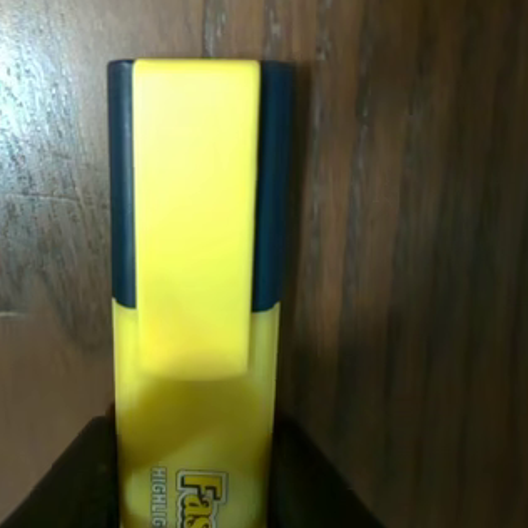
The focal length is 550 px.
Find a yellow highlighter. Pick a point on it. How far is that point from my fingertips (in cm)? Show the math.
Where the fingertips would meet: at (184, 446), depth ≈ 9.5 cm
Yellow highlighter: at (198, 111), depth ≈ 6.8 cm
Forward = object depth − fingertip depth = 6.8 − 9.5 = -2.7 cm
Right of the fingertips ≈ 0.2 cm
Down from the fingertips ≈ -5.2 cm
Distance = √(forward² + right² + down²) = √((-2.7)² + 0.2² + (-5.2)²) = 5.9 cm
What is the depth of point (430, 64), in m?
0.076
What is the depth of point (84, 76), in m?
0.079
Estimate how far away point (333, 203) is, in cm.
8.2
